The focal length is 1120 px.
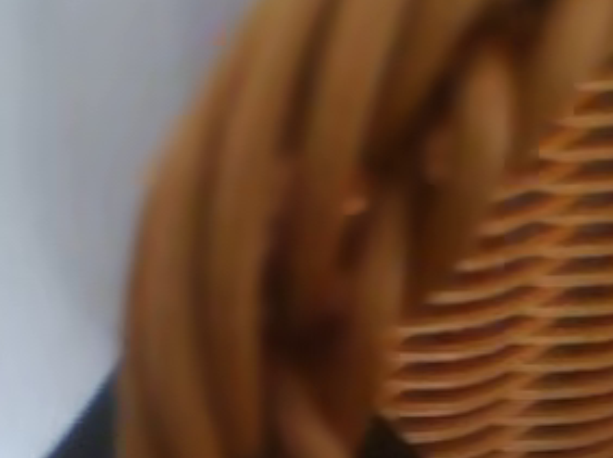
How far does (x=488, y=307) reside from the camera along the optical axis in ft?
0.589

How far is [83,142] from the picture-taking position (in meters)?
0.178

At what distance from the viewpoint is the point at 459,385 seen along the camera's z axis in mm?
185

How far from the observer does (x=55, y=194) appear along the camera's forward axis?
0.181m

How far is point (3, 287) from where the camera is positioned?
0.186 m

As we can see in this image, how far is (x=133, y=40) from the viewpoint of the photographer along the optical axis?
173 mm

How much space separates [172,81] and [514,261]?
6.1 cm

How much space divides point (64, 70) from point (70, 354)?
0.053 metres

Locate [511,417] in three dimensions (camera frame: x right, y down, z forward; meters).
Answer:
(0.034, 0.031, 0.190)

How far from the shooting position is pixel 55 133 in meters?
0.176

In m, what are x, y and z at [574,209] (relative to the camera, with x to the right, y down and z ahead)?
(0.041, -0.003, 0.176)

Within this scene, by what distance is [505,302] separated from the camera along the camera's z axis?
0.180 metres

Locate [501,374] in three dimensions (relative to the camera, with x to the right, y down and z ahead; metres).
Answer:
(0.031, 0.024, 0.186)

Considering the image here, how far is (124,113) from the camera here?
0.586 feet
